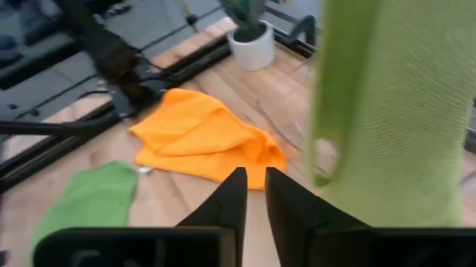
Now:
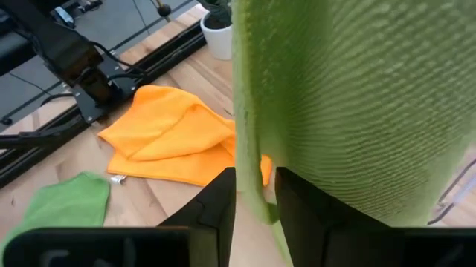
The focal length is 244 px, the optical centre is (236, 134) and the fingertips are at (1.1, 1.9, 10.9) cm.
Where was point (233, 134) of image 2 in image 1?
[253, 138]
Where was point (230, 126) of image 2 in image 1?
[251, 130]
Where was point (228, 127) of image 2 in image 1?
[249, 131]
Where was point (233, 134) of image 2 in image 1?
[252, 138]
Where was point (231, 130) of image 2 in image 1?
[252, 134]
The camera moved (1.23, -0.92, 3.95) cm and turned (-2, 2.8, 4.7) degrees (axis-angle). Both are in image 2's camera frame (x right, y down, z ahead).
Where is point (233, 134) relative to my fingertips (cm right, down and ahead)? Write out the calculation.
Same point in image 1: (253, 138)
Lens distortion: small
Corrected for the turn = (253, 138) rotated by (2, -2.8, -4.7) degrees = (241, 129)
Parallax in x = 241 - 233 = 8 px, too small to triangulate
Depth ≈ 35.6 cm
Right of the camera = (x - centre x) × depth / focal length = (233 - 236) × 35.6 / 244 = -0.4 cm
Down from the camera = (y - centre y) × depth / focal length = (134 - 134) × 35.6 / 244 = 0.0 cm
From the fingertips = (right, down, depth) - fingertips = (-0.4, 0.0, 35.6) - (1.1, 1.9, 10.9) = (-1.5, -1.9, 24.7) cm
Would the fingertips close on that exact spot? no
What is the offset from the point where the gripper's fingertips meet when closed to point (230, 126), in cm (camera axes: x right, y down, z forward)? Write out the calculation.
Same point in image 1: (251, 130)
Lens distortion: small
Corrected for the turn = (251, 130) rotated by (2, -2.8, -4.7) degrees = (238, 121)
Parallax in x = 238 - 230 = 8 px, too small to triangulate
Depth ≈ 37.5 cm
Right of the camera = (x - centre x) × depth / focal length = (230 - 236) × 37.5 / 244 = -0.9 cm
Down from the camera = (y - centre y) × depth / focal length = (126 - 134) × 37.5 / 244 = -1.2 cm
From the fingertips = (right, down, depth) - fingertips = (-0.9, -1.2, 37.5) - (1.1, 1.9, 10.9) = (-2.0, -3.1, 26.6) cm
Would the fingertips close on that exact spot? no
